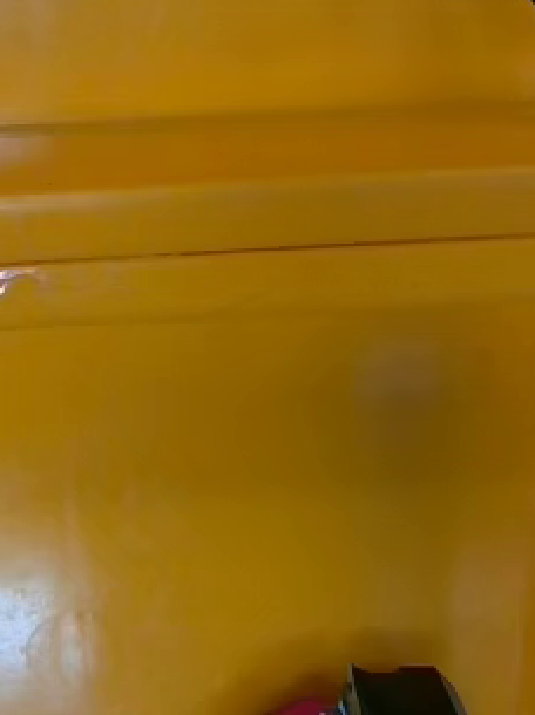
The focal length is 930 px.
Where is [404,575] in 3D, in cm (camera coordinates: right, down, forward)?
(4.3, 7.0, 31.6)

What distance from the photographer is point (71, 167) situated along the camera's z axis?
20.6 centimetres

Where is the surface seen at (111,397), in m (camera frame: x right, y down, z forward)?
(-0.047, 0.012, 0.274)

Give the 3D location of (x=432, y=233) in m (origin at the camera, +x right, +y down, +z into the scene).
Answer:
(0.035, -0.027, 0.202)

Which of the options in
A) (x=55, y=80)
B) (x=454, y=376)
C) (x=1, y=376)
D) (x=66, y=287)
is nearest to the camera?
(x=66, y=287)

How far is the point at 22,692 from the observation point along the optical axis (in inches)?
12.22

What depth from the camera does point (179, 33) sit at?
238 mm

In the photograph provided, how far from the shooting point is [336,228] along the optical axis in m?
0.199

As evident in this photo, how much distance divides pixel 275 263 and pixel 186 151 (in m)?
0.041

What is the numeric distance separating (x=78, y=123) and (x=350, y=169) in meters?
0.084

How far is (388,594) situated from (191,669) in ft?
0.229

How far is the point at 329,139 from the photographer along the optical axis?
228mm

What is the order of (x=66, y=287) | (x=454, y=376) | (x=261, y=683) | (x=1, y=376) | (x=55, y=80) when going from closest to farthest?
(x=66, y=287) → (x=55, y=80) → (x=1, y=376) → (x=454, y=376) → (x=261, y=683)

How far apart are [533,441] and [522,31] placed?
0.126m

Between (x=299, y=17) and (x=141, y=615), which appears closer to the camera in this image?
(x=299, y=17)

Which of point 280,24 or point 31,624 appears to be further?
point 31,624

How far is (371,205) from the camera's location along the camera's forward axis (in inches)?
7.79

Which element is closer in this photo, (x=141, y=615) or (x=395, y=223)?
(x=395, y=223)

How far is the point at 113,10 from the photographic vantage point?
0.764 ft

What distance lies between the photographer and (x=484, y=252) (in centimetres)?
20.6

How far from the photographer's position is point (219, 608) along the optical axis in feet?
1.014

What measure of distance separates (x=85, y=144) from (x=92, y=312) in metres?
0.053

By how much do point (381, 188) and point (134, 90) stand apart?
0.271 feet
